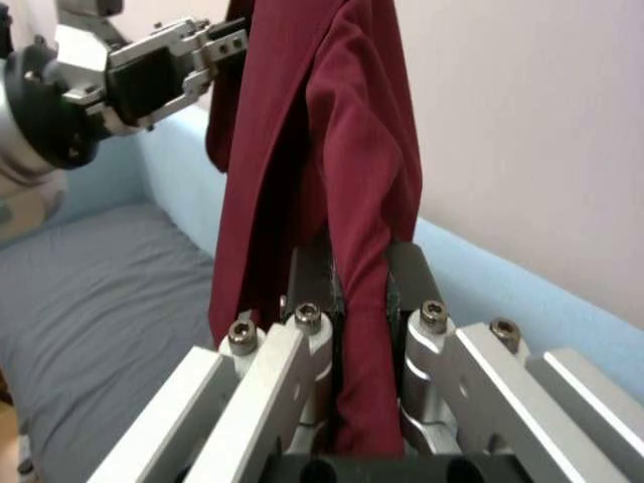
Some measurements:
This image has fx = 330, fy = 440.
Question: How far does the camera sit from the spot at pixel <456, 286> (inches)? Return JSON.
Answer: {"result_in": 24.7}

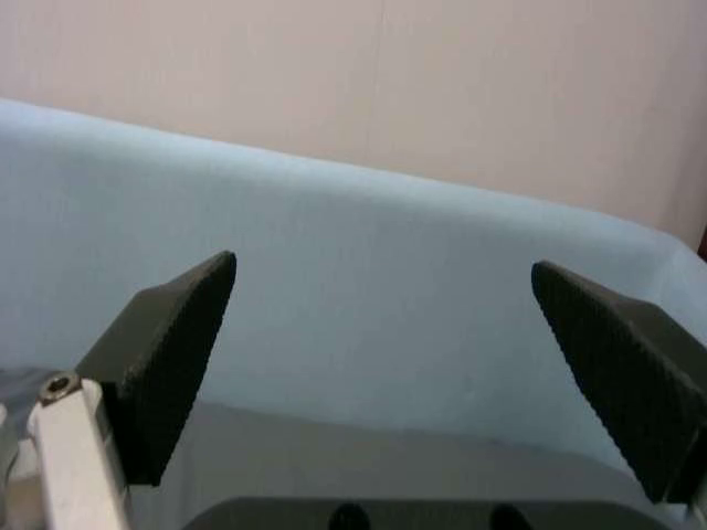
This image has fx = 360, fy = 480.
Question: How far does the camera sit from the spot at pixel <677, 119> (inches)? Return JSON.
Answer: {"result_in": 19.5}

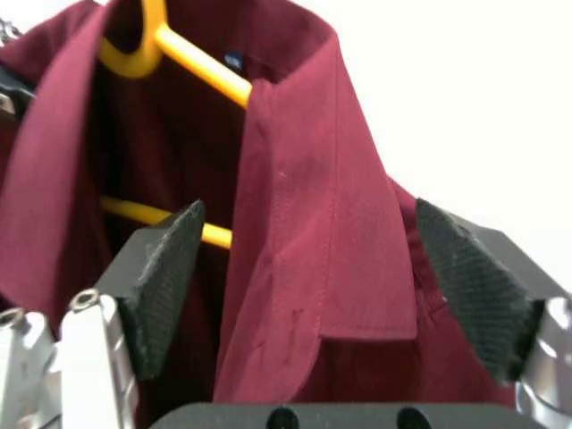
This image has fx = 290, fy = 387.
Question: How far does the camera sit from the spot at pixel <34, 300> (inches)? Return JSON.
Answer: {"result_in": 5.4}

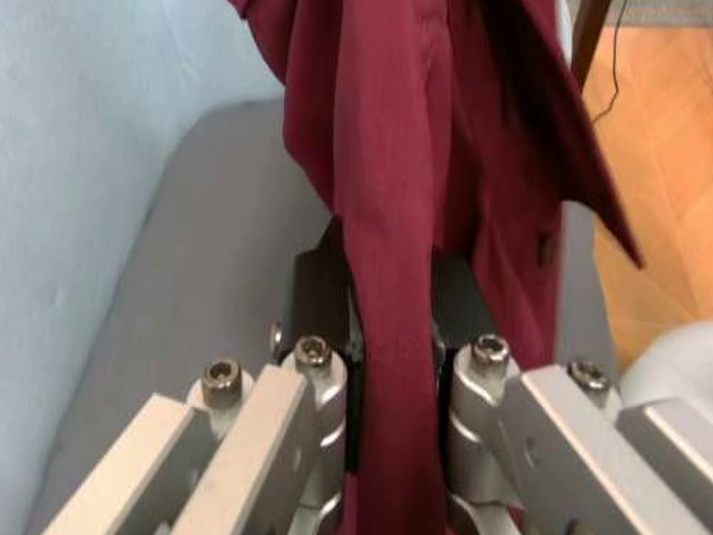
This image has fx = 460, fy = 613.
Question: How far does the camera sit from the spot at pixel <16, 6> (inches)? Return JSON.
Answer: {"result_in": 16.9}

